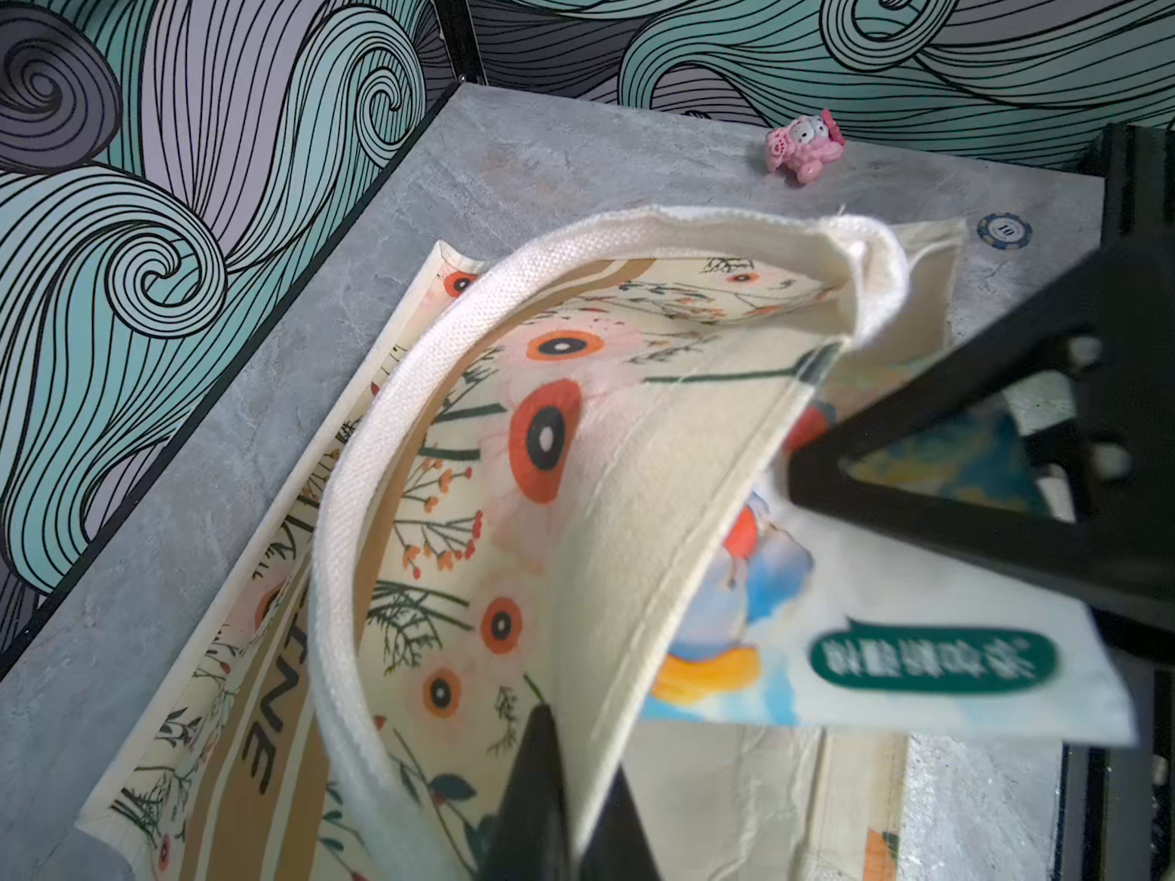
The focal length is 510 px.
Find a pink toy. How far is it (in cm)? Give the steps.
Pixel: (805, 143)
Endpoints: (791, 123), (817, 176)
Size in the image = √((817 − 791)² + (176 − 123)²) = 59 px
Actual size ≈ 6.0 cm
Depth = focal length × actual size / size in the image = 510 × 6.0 / 59 = 51.9 cm
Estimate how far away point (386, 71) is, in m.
0.609
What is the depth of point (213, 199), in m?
0.490
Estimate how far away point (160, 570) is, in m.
0.438
